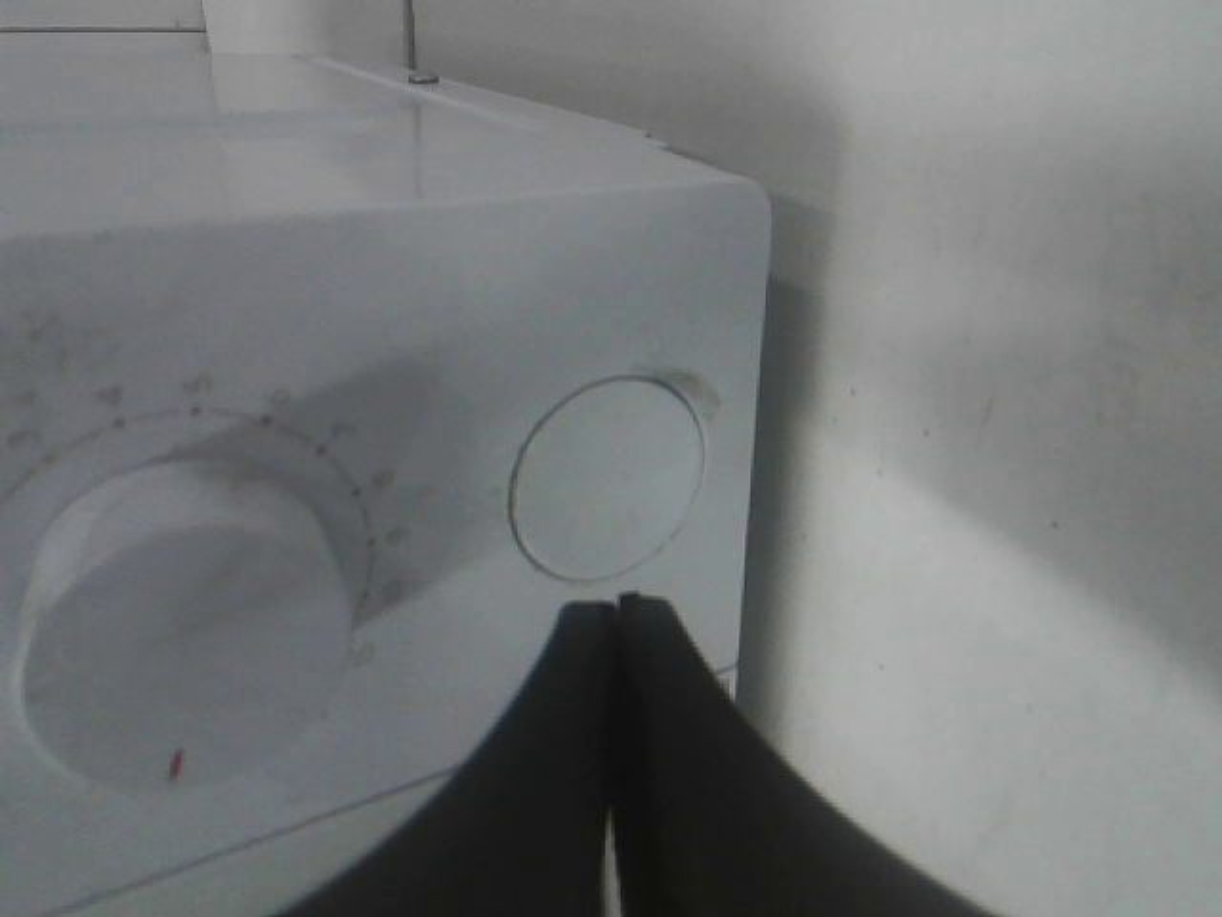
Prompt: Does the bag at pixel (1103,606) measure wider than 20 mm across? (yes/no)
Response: Not in view

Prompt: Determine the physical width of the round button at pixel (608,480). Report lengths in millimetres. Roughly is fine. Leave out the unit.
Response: 36

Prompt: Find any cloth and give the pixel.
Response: Not in the image

